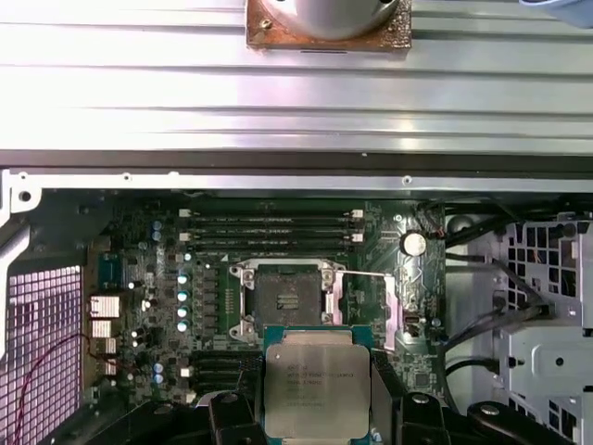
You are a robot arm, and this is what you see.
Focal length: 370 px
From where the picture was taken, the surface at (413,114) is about 14.1 inches away.
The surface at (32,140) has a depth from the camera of 13.5 inches.
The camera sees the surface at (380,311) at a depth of 13.1 inches.
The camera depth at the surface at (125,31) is 13.7 inches.
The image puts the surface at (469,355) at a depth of 13.7 inches.
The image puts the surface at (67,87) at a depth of 13.6 inches.
